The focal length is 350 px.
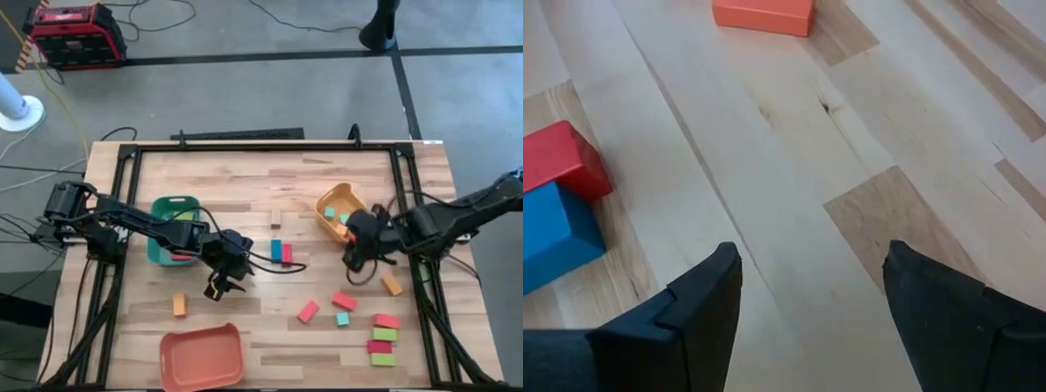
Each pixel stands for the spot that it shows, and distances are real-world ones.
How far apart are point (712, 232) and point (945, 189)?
0.119m

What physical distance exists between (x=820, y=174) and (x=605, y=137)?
0.394 feet

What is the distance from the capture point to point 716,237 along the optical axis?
170 millimetres

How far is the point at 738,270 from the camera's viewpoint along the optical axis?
0.094 metres

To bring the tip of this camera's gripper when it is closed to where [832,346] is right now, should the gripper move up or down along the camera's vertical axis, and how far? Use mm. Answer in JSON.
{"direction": "down", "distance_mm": 45}

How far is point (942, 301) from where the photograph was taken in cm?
7.4

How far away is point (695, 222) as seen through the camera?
0.173 m

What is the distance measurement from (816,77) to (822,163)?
58 millimetres

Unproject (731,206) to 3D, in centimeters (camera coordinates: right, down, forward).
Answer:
(-2.7, 0.5, 17.6)

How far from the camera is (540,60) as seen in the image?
0.706 feet

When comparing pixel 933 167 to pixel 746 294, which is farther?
pixel 933 167

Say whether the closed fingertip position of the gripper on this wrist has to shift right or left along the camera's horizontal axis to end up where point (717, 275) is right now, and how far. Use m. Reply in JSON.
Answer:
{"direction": "left", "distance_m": 0.024}

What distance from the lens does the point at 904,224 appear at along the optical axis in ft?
0.566

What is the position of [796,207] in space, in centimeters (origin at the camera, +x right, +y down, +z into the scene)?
(0.5, 0.6, 17.6)

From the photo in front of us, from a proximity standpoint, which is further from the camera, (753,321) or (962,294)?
(753,321)

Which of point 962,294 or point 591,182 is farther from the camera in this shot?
point 591,182

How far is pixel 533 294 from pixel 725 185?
4.01 inches

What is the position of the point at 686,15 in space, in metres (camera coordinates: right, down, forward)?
(-0.064, -0.118, 0.230)

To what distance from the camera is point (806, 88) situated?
20.6cm

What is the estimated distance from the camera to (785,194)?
0.588 ft

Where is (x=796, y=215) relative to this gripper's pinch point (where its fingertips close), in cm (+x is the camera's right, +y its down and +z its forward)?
(-0.2, -1.0, 6.5)

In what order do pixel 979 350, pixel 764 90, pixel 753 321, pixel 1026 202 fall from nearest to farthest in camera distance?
pixel 979 350 < pixel 753 321 < pixel 1026 202 < pixel 764 90

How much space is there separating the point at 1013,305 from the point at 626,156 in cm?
18.2

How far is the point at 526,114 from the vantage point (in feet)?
0.652

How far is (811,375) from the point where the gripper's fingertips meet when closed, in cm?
6.6

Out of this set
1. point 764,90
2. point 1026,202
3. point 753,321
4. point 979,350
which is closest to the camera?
point 979,350

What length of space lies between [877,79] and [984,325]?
0.569ft
